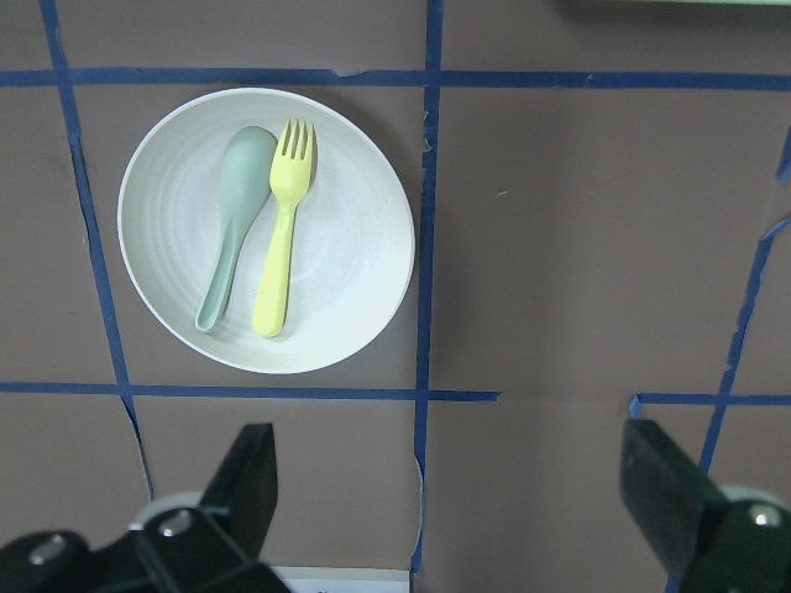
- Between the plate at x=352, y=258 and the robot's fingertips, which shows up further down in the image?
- The robot's fingertips are further down in the image.
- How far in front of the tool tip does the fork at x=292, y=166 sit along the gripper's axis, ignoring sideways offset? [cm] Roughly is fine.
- That'd be 23 cm.
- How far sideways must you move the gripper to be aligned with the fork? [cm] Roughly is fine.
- It's 9 cm to the left.
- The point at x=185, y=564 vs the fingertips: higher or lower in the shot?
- The point at x=185, y=564 is lower in the shot.
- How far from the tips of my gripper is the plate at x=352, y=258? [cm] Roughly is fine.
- Something like 26 cm.
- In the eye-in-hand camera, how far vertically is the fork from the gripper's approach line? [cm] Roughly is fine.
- Moving 8 cm up aligns it.
